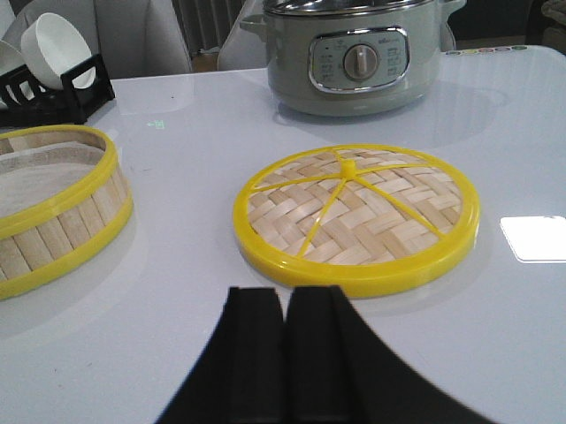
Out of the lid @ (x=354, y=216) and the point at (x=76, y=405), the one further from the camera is the lid @ (x=354, y=216).
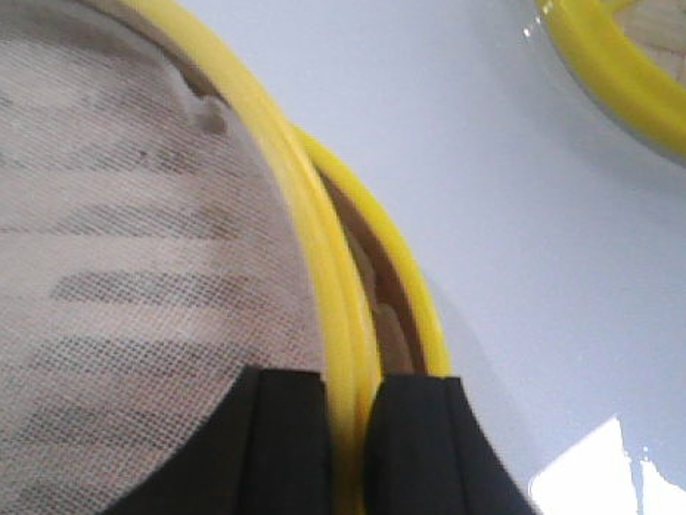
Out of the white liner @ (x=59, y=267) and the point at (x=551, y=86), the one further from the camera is the point at (x=551, y=86).
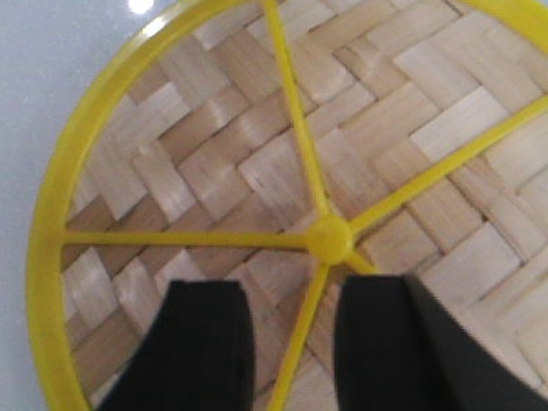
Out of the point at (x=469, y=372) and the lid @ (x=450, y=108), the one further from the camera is the lid @ (x=450, y=108).
